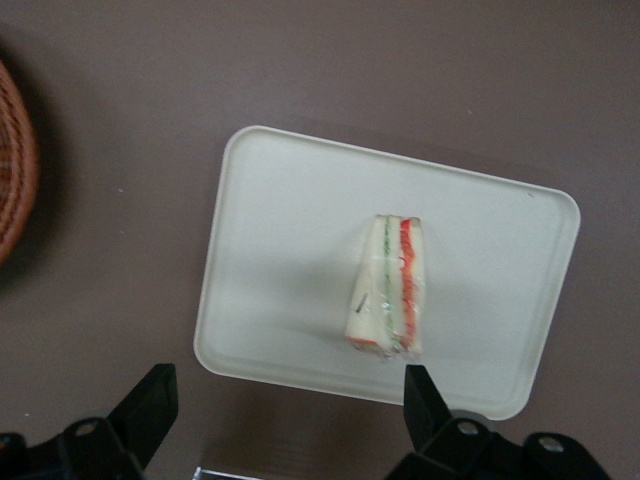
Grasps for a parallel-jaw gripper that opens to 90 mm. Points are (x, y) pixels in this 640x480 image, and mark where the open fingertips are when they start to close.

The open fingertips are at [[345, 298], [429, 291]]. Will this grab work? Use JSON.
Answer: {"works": true}

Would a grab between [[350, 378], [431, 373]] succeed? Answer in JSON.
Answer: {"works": false, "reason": "misses"}

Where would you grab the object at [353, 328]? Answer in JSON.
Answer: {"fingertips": [[345, 295], [429, 289]]}

